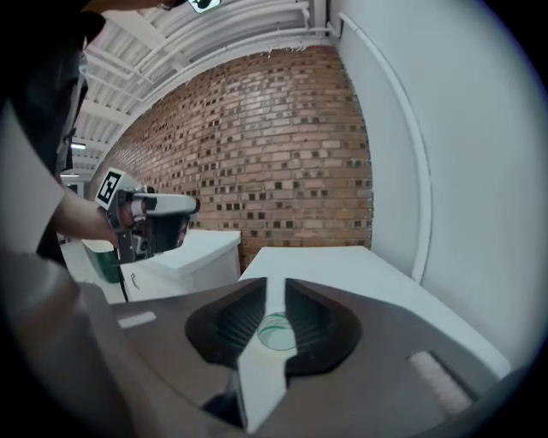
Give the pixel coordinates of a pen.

I can't see the pen here.

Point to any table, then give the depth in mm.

(342, 265), 495 millimetres

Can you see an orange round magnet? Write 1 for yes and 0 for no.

0

